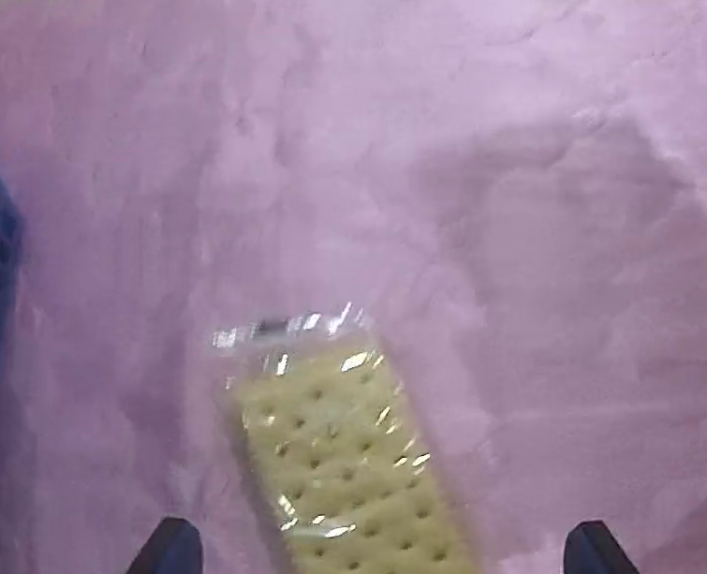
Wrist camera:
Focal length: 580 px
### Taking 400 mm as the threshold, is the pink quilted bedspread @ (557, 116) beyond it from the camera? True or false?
false

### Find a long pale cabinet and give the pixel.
long pale cabinet not visible

